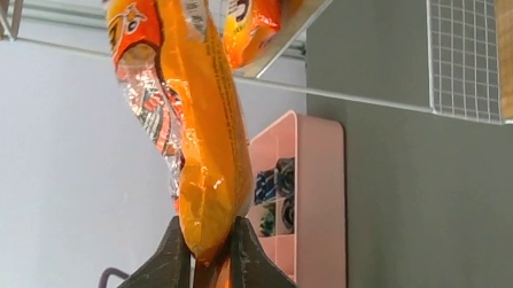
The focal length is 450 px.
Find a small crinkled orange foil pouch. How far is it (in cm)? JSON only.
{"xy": [172, 69], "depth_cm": 11.7}
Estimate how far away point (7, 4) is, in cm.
27.8
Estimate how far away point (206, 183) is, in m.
0.113
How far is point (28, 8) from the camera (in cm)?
77.0
